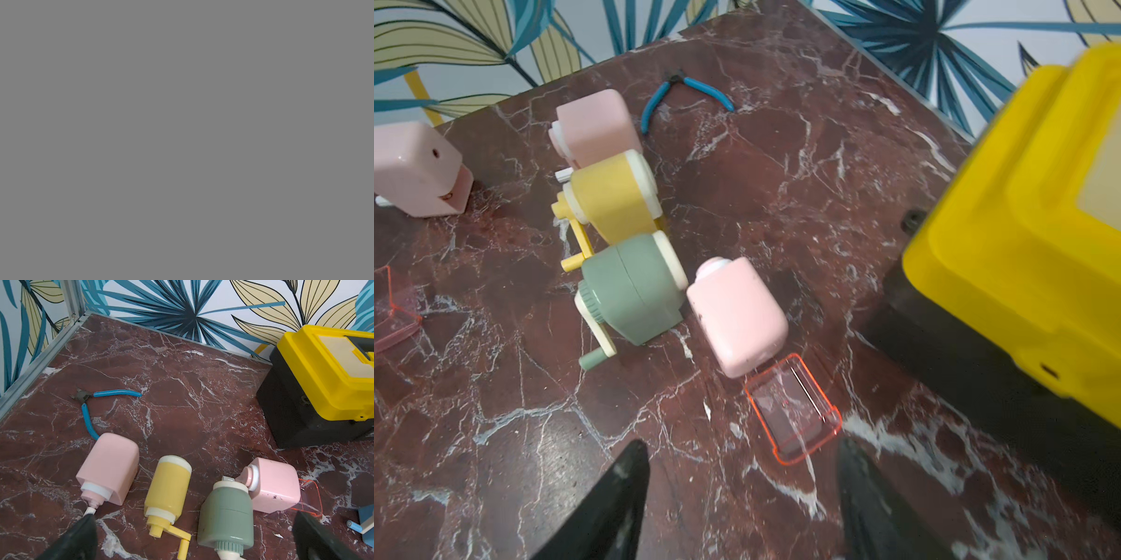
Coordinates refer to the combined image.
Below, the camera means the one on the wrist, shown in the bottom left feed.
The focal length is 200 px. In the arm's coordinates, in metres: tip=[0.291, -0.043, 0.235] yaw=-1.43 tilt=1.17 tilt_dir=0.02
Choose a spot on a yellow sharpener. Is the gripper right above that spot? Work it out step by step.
Yellow sharpener: at (168, 485)
Where the gripper would land: (149, 558)
Gap right in the picture ≈ 0.006 m
Gap up in the picture ≈ 0.062 m
Picture right, in the arm's axes = (cos(yaw), sin(yaw)) = (cos(-1.43), sin(-1.43)) = (0.140, -0.990)
Picture up, in the arm's axes = (-sin(yaw), cos(yaw)) = (0.990, 0.140)
Move = gap right * picture right + gap up * picture up = 0.006 * (0.140, -0.990) + 0.062 * (0.990, 0.140) = (0.062, 0.003) m
Goal = tip + move = (0.291, -0.043) + (0.062, 0.003) = (0.353, -0.040) m
Distance to move = sqrt(0.062^2 + 0.003^2) = 0.062 m
Lined up (within 0.02 m)? 0.062 >= 0.02, so no
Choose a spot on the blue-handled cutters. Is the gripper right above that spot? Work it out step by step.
Blue-handled cutters: at (83, 397)
Where the gripper would land: (149, 558)
Gap right in the picture ≈ -0.152 m
Gap up in the picture ≈ 0.226 m
Picture right, in the arm's axes = (cos(yaw), sin(yaw)) = (cos(-1.43), sin(-1.43)) = (0.140, -0.990)
Picture up, in the arm's axes = (-sin(yaw), cos(yaw)) = (0.990, 0.140)
Move = gap right * picture right + gap up * picture up = -0.152 * (0.140, -0.990) + 0.226 * (0.990, 0.140) = (0.202, 0.182) m
Goal = tip + move = (0.291, -0.043) + (0.202, 0.182) = (0.493, 0.139) m
Distance to move = sqrt(0.202^2 + 0.182^2) = 0.272 m
Lined up (within 0.02 m)? 0.272 >= 0.02, so no
